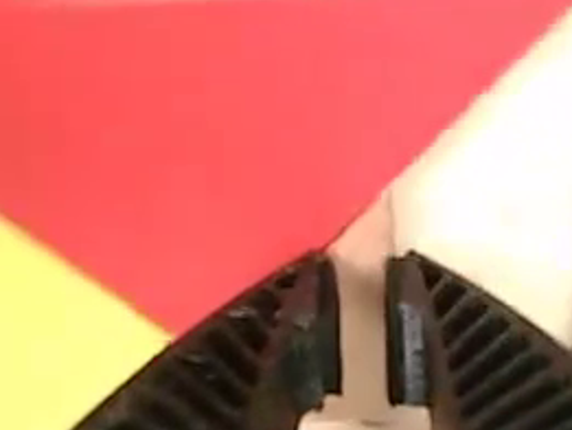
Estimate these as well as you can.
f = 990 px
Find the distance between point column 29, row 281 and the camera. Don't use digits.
One hundred thirty-nine millimetres
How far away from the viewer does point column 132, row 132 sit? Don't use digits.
One hundred twenty-four millimetres
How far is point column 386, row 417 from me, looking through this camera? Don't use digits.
One hundred forty-nine millimetres
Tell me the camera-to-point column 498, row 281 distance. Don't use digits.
One hundred thirty-five millimetres
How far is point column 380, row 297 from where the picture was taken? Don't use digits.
One hundred thirty-seven millimetres
